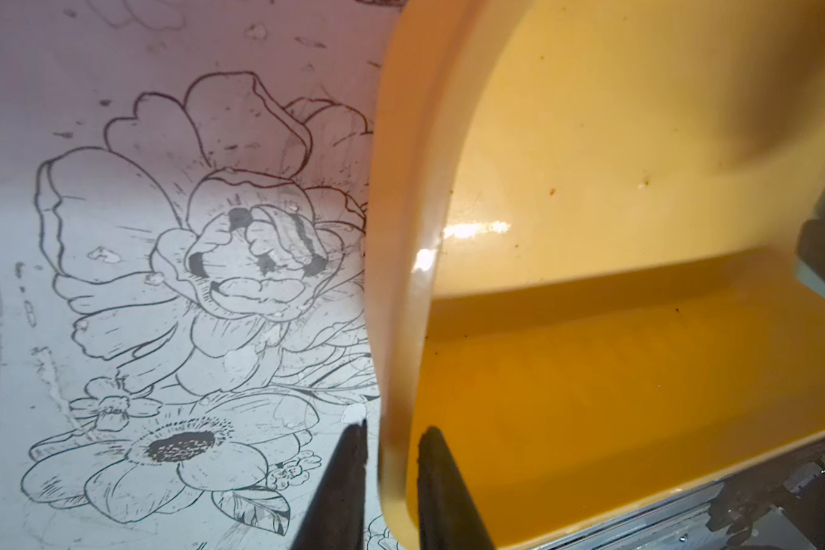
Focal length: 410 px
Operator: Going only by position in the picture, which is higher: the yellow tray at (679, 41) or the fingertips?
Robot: The yellow tray at (679, 41)
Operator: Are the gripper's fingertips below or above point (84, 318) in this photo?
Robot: Below
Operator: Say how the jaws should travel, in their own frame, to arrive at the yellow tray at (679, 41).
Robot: Right 3.6 inches, up 3.0 inches, forward 3.2 inches
